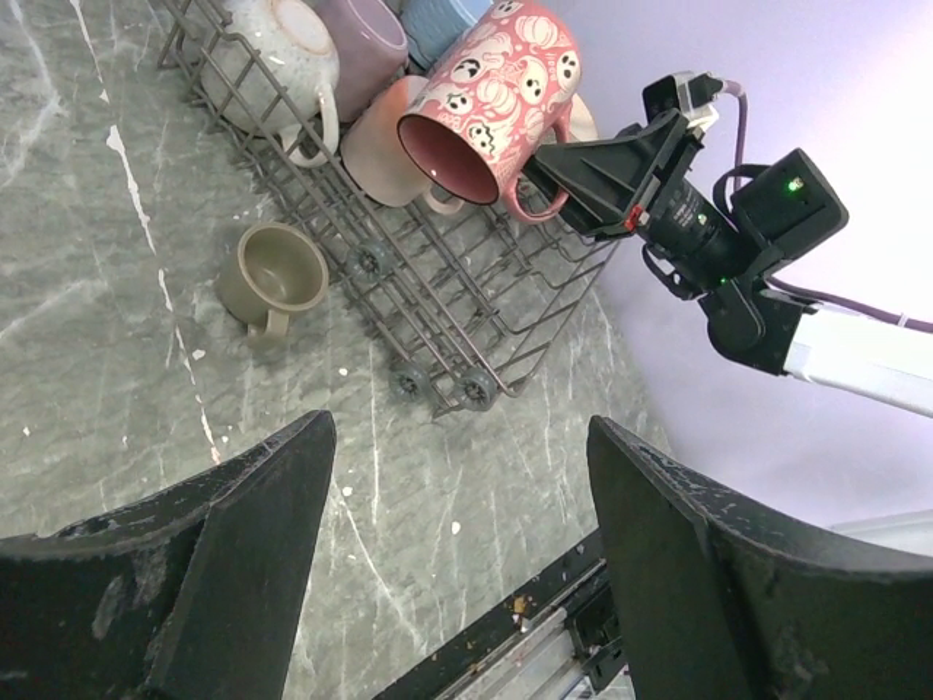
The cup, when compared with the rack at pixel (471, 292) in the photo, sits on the left.
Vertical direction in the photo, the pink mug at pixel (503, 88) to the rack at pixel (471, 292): down.
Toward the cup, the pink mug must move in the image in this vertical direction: down.
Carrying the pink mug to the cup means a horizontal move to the left in the frame.
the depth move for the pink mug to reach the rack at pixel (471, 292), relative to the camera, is farther
